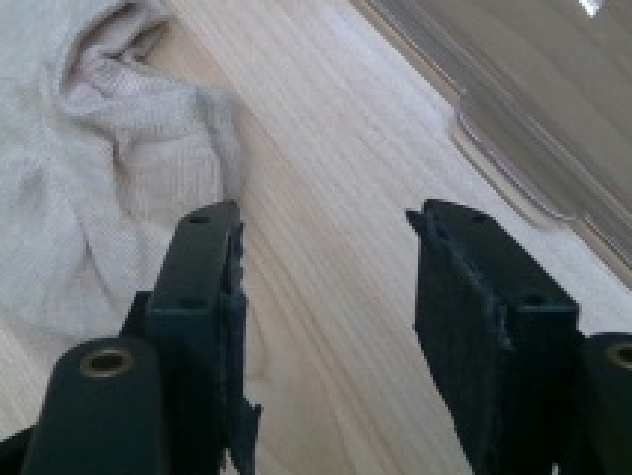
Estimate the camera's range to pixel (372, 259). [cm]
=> 16.8
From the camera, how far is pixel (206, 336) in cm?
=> 7.2
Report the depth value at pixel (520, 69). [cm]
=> 18.4
